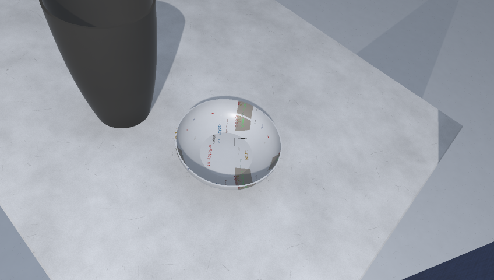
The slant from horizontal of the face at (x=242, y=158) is 0 degrees.
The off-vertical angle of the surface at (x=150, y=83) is 7 degrees.
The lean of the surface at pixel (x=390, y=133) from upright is 90 degrees.
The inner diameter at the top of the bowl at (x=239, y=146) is 12 centimetres.
